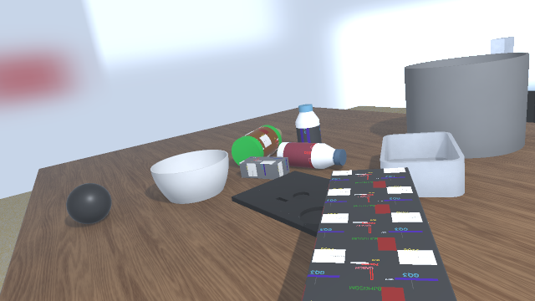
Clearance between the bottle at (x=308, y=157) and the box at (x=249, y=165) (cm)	1.1
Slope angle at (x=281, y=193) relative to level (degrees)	1
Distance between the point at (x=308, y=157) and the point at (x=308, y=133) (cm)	9.7
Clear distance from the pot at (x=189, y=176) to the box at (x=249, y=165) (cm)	2.9
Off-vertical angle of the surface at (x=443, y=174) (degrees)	0
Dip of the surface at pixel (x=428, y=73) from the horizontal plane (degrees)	90
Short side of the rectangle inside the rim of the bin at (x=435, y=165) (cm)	9.9
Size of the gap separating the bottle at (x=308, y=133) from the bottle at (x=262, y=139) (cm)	4.8
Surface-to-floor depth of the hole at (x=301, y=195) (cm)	0.4
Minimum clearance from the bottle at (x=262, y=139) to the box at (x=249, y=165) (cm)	1.0
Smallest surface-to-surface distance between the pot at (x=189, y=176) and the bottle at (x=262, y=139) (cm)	6.1
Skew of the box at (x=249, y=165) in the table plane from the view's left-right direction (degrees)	29
